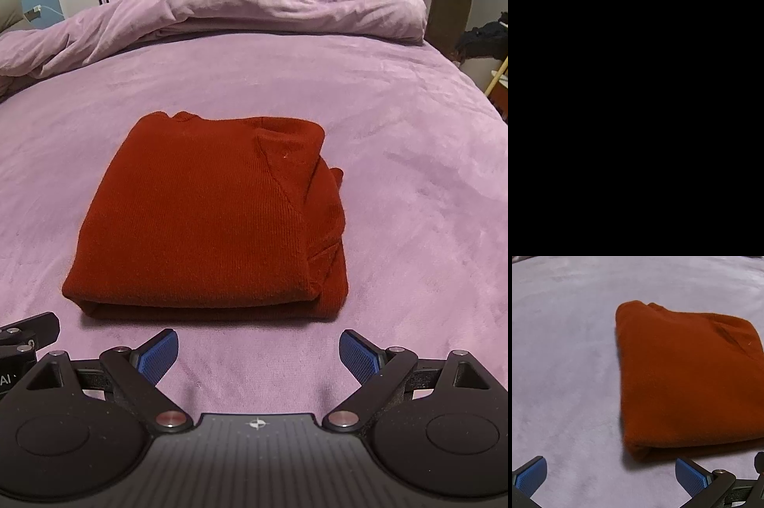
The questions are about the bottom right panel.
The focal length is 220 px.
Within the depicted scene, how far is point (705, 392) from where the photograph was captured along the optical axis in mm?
228

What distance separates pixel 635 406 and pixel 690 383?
66mm

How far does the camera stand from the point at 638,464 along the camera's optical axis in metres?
0.22

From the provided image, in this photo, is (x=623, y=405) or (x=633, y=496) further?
(x=623, y=405)

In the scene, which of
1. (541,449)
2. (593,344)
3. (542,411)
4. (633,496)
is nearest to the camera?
(633,496)

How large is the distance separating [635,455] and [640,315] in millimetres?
196

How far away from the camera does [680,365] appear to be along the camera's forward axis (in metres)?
0.25

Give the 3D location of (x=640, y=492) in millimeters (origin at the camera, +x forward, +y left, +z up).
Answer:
(200, -5, -110)

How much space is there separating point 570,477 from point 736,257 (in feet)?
3.04

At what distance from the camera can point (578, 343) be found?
0.35 m

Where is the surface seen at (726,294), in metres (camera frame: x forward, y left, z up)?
(0.486, -0.225, 0.220)

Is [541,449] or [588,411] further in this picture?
[588,411]

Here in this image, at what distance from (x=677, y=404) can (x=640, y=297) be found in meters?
0.32

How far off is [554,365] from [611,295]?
234 millimetres

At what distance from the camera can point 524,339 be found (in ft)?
1.18

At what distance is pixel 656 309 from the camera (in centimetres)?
35.5

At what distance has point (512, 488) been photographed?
68 mm

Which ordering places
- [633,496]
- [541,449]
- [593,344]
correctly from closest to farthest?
1. [633,496]
2. [541,449]
3. [593,344]

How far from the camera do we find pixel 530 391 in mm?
279

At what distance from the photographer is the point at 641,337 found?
0.27 metres

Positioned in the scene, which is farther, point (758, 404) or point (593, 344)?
point (593, 344)

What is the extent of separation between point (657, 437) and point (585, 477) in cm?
8.7

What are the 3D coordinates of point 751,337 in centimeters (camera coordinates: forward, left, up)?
(29.9, -17.4, 7.0)
